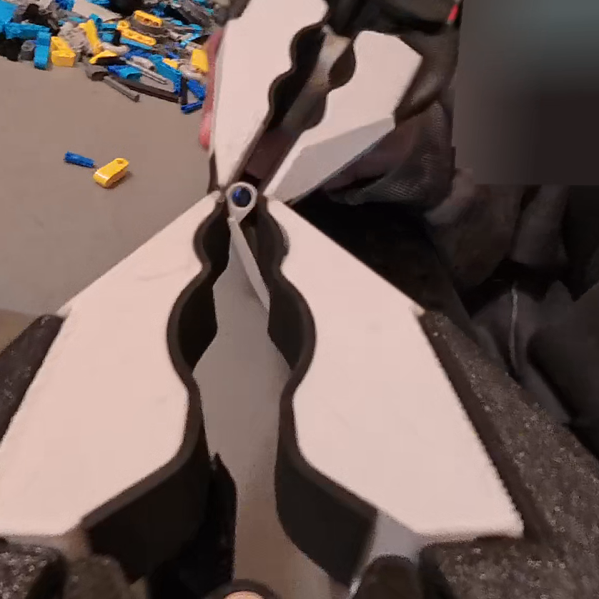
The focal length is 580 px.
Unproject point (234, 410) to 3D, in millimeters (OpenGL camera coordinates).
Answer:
(-28, -42, -230)

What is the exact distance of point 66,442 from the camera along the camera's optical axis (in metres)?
0.072

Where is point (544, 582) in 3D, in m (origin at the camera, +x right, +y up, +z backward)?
(0.024, -0.028, -0.064)

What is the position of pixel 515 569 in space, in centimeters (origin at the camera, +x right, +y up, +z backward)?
(2.2, -2.7, -6.5)

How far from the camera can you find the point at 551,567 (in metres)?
0.065

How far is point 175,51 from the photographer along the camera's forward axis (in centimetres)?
46.7

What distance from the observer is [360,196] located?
338 mm

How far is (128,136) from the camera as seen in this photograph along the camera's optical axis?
0.348 m

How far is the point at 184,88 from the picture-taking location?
1.374 feet

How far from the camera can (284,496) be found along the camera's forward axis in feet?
0.262

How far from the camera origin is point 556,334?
34.0 centimetres

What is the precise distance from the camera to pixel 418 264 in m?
0.331
